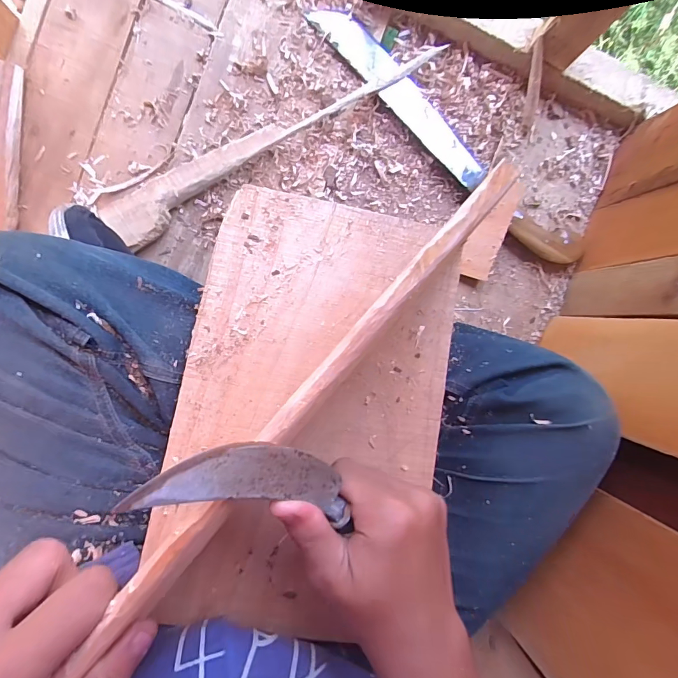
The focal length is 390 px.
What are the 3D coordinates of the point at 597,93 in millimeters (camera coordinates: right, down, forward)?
(315, -299, 480)

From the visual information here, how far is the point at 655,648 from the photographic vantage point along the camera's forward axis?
27.3cm

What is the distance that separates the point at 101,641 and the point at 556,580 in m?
0.37

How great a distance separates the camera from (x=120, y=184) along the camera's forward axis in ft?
1.49

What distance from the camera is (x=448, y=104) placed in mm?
493

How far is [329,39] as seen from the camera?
463mm

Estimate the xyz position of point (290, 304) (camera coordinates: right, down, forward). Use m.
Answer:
(-0.038, -0.027, 0.311)

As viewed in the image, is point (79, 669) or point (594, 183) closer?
point (79, 669)

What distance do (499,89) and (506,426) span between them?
426mm

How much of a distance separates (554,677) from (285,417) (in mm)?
357

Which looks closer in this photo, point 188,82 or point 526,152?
point 188,82

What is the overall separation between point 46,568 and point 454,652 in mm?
206

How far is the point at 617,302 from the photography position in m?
0.43

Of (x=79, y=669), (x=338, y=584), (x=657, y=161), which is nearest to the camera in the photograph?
(x=79, y=669)

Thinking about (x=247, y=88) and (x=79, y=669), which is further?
(x=247, y=88)

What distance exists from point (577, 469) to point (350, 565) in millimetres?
226

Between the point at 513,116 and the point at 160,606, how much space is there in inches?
24.38

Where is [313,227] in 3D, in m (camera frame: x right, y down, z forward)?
(-0.021, -0.091, 0.321)

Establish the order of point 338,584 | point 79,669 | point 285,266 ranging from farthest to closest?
point 285,266 → point 338,584 → point 79,669

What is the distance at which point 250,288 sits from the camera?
30.7 cm

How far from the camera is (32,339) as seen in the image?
24.8cm

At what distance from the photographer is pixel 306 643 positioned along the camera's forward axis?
272 millimetres

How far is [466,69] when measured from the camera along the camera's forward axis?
0.49 metres
